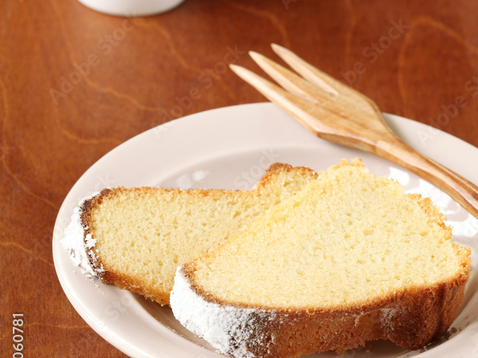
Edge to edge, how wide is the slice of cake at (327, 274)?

around 5.6 centimeters

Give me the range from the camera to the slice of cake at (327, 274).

around 40.6 centimeters

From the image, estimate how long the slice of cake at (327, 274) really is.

around 10.0 centimeters

